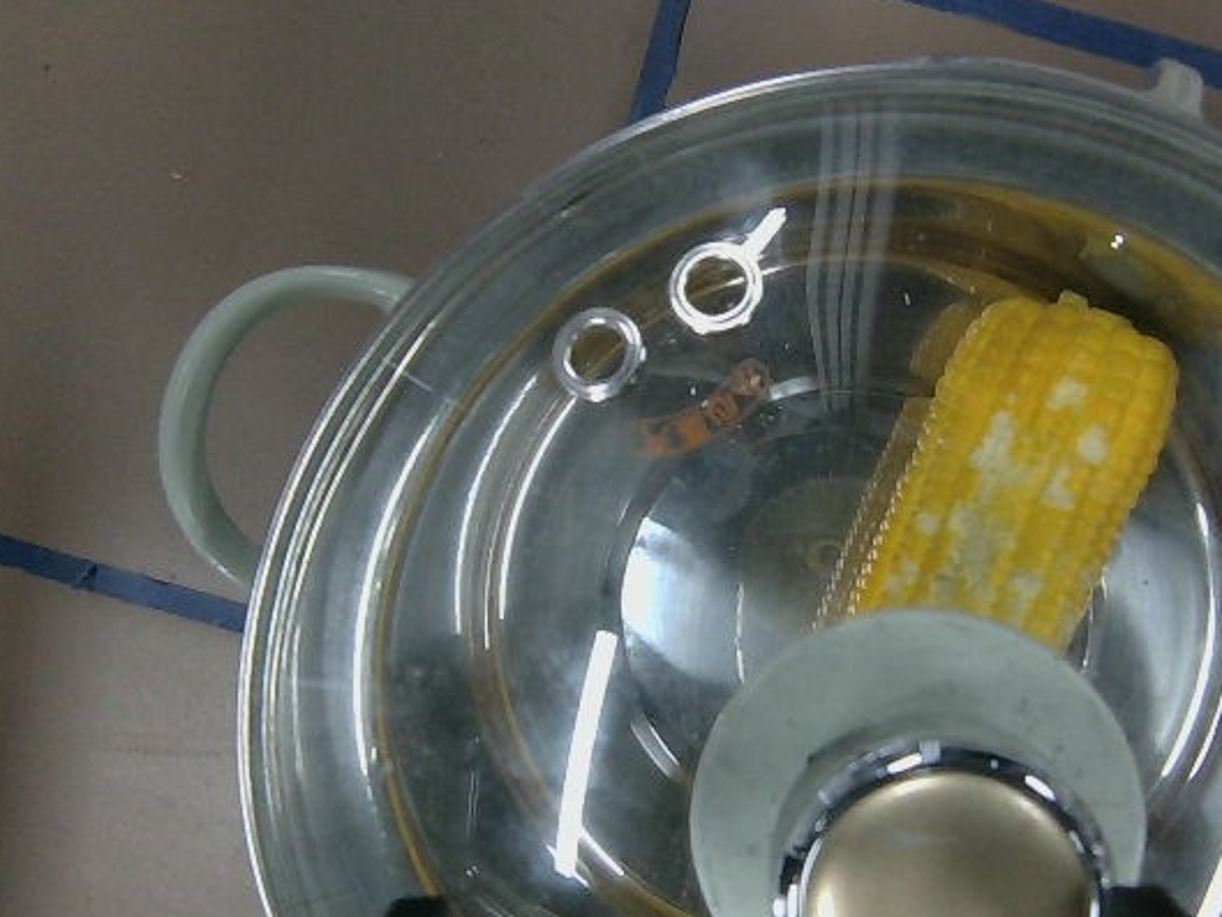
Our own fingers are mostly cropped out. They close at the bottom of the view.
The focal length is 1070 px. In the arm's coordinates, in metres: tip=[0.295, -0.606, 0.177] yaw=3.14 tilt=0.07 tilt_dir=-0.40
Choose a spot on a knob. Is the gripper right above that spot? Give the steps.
Knob: at (939, 908)
Going straight down, the gripper lands at: (769, 913)
Error right in the image ≈ 0.022 m
Error up in the image ≈ 0.009 m
Image right, in the arm's axes = (cos(yaw), sin(yaw)) = (cos(3.14), sin(3.14)) = (-1.000, 0.002)
Image up, in the arm's axes = (-sin(yaw), cos(yaw)) = (-0.002, -1.000)
Move = error right × image right + error up × image up = 0.022 × (-1.000, 0.002) + 0.009 × (-0.002, -1.000) = (-0.022, -0.009) m
Goal = tip + move = (0.295, -0.606) + (-0.022, -0.009) = (0.273, -0.615) m
Length of the move = √((-0.022)² + (-0.009)²) = 0.024 m
Lined up (within 0.02 m)? 0.024 ≥ 0.02, so no
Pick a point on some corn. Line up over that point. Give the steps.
Corn: at (1024, 467)
Going straight down, the gripper lands at: (769, 913)
Error right in the image ≈ 0.056 m
Error up in the image ≈ 0.062 m
Image right, in the arm's axes = (cos(yaw), sin(yaw)) = (cos(3.14), sin(3.14)) = (-1.000, 0.002)
Image up, in the arm's axes = (-sin(yaw), cos(yaw)) = (-0.002, -1.000)
Move = error right × image right + error up × image up = 0.056 × (-1.000, 0.002) + 0.062 × (-0.002, -1.000) = (-0.056, -0.062) m
Goal = tip + move = (0.295, -0.606) + (-0.056, -0.062) = (0.239, -0.668) m
Length of the move = √((-0.056)² + (-0.062)²) = 0.084 m
Lined up already (within 0.02 m)? 0.084 ≥ 0.02, so no
